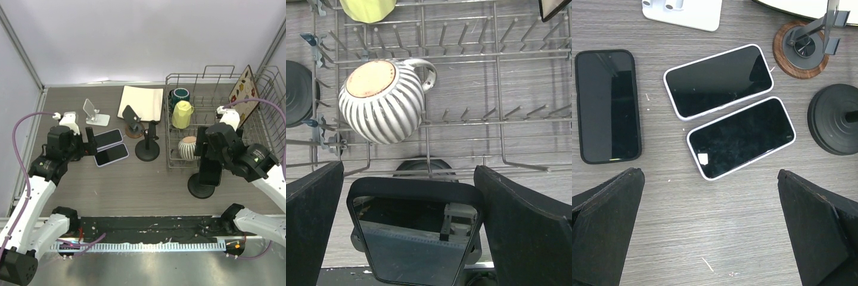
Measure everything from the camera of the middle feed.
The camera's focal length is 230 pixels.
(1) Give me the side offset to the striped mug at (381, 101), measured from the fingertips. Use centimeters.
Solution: left: 2.9 centimeters
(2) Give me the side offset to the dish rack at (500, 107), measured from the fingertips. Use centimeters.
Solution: right: 14.3 centimeters
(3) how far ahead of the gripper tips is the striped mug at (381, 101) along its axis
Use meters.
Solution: 0.105 meters
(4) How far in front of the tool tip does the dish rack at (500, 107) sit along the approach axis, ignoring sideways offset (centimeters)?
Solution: 19.9 centimeters
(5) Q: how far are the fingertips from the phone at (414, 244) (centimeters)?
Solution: 4.5 centimeters
